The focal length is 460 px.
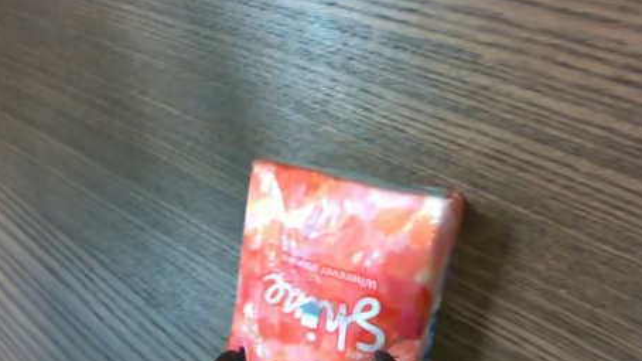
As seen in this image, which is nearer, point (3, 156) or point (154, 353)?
point (154, 353)

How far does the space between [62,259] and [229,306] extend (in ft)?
0.319

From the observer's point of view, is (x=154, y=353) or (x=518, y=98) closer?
(x=518, y=98)

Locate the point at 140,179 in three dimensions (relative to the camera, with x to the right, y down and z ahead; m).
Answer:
(-0.072, 0.000, 0.180)

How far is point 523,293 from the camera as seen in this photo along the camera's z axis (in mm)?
117

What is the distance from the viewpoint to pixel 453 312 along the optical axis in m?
0.125

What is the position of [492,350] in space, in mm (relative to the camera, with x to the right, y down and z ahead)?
(46, 45, 120)

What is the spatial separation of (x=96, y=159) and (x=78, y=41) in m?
0.052

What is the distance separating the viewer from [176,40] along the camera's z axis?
0.558 feet

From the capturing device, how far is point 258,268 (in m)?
0.116

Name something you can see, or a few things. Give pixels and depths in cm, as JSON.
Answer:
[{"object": "brown wood-grain table", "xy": [71, 121], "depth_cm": 19.9}, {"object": "flat orange-red plastic tissue pack", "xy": [347, 283], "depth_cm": 10.6}]

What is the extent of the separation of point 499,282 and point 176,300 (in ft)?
0.383

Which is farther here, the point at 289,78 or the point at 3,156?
the point at 3,156

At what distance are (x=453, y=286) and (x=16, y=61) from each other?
22.2cm

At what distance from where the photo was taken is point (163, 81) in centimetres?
17.3

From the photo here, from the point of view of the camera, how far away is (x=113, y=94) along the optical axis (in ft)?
0.610

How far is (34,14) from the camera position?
210 millimetres

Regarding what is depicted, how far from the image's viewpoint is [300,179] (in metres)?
0.113
